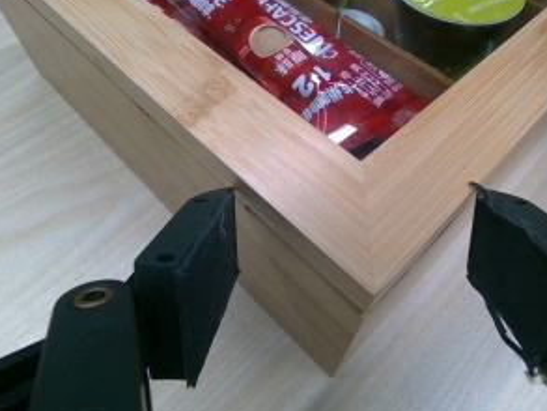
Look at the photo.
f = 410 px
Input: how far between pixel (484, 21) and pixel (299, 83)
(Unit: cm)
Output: 7 cm
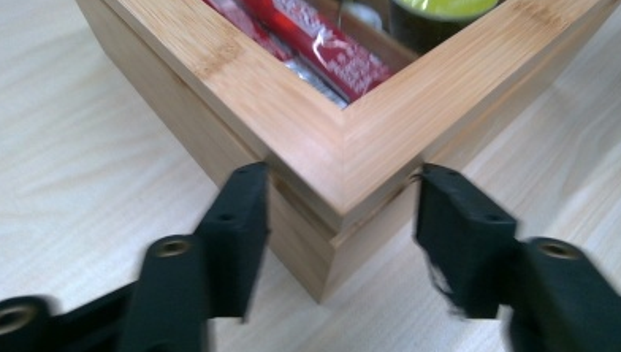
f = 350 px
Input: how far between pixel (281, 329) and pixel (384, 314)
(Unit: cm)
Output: 5 cm
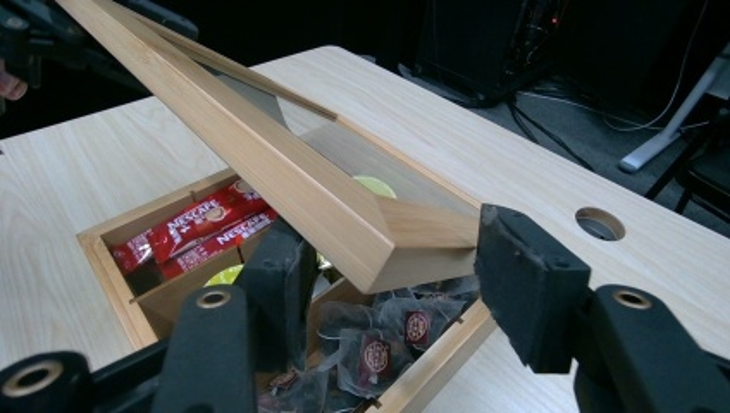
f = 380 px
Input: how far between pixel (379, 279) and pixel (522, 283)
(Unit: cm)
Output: 3 cm
